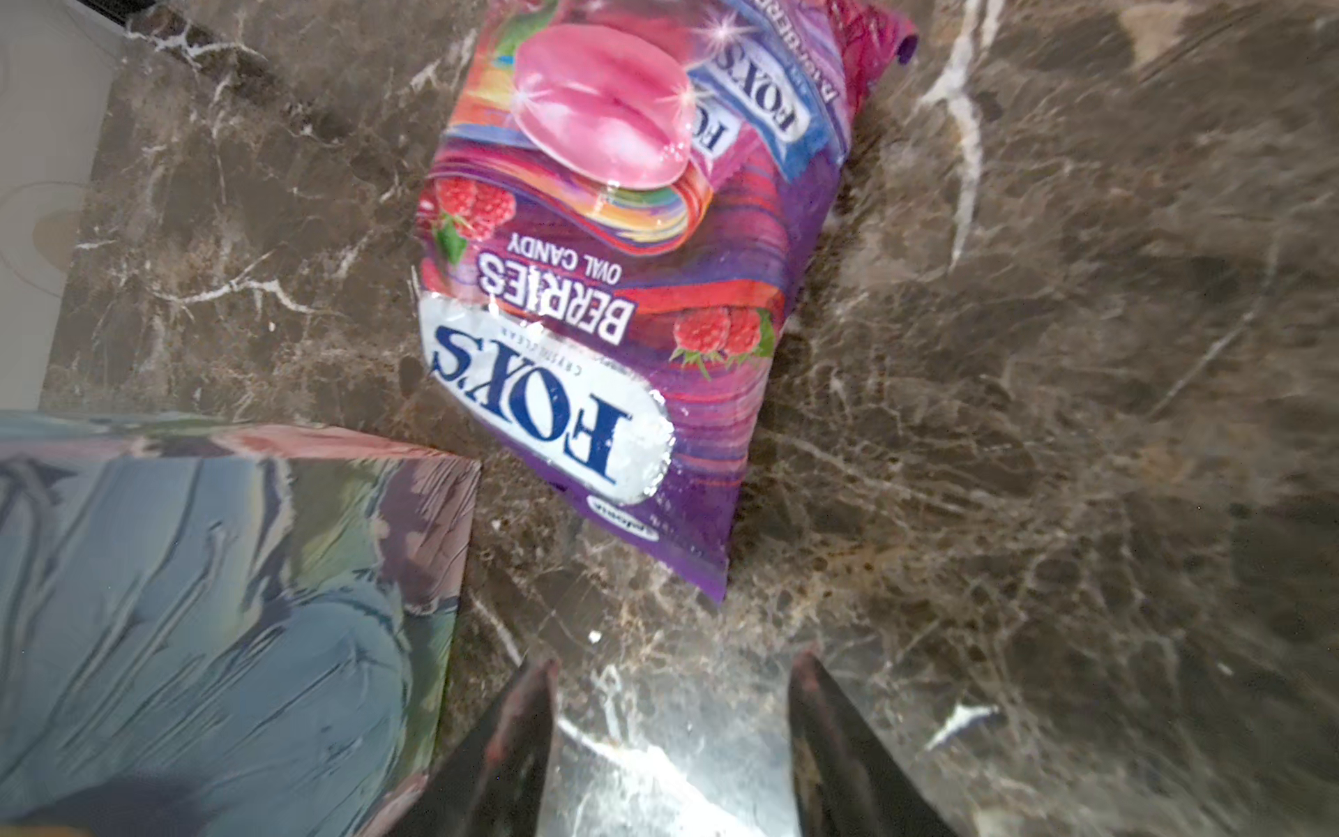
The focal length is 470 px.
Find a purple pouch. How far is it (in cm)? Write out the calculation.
Position in the image: (616, 290)
Endpoints: (429, 173), (793, 302)
Apparent size = sqrt((793 - 429)^2 + (302 - 173)^2) = 386 px
True size: about 10.7 cm
Distance = focal length * true size / apparent size = 470 * 10.7 / 386 = 13.0 cm
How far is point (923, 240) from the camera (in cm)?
12.4
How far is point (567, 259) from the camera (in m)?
0.12
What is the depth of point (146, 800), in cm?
9.4
